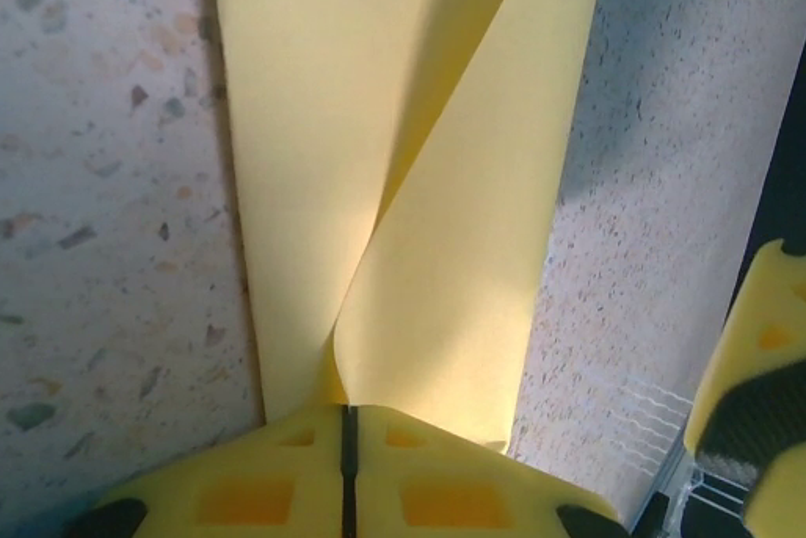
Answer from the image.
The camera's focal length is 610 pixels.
the creased bright-yellow paper wedge at (x=312, y=149) from gripper fingertips: 46 millimeters
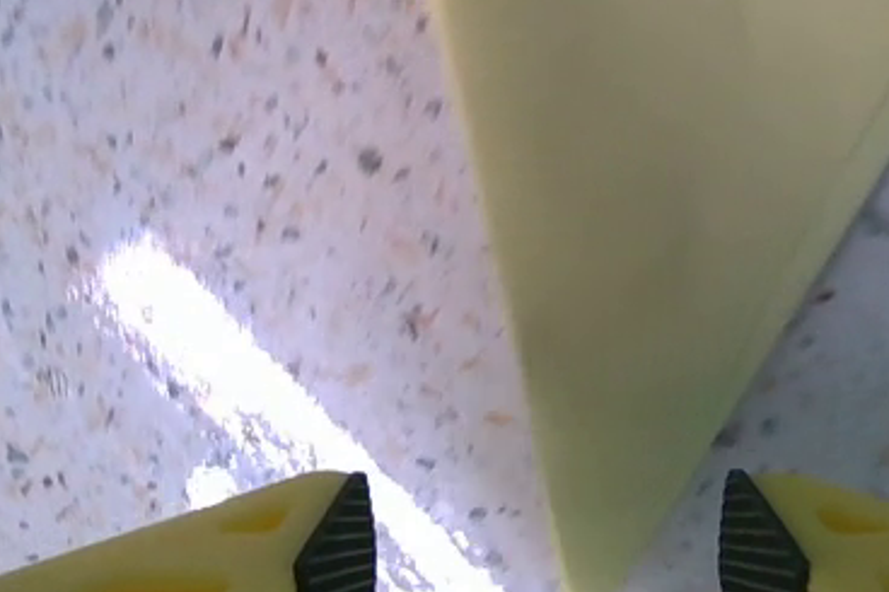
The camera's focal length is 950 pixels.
the paper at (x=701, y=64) from gripper fingertips: 64 millimeters
